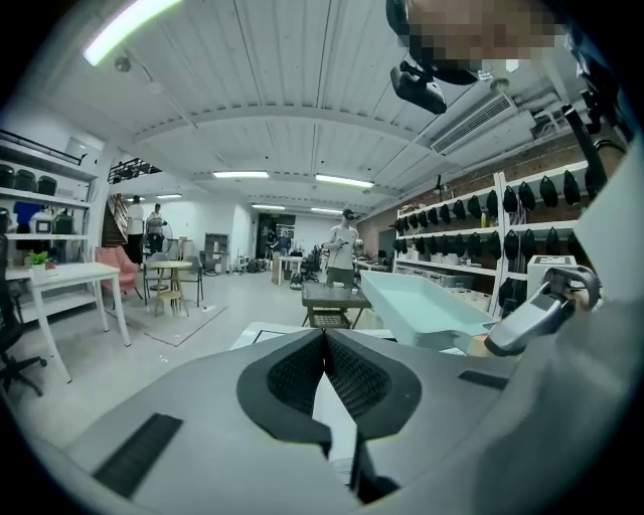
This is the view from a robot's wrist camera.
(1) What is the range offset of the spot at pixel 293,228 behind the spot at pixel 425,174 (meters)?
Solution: 2.15 metres
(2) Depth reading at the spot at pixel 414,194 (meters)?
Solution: 3.41 metres
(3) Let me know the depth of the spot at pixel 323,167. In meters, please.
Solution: 3.28 metres
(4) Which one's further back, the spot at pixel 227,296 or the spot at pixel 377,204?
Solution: the spot at pixel 377,204
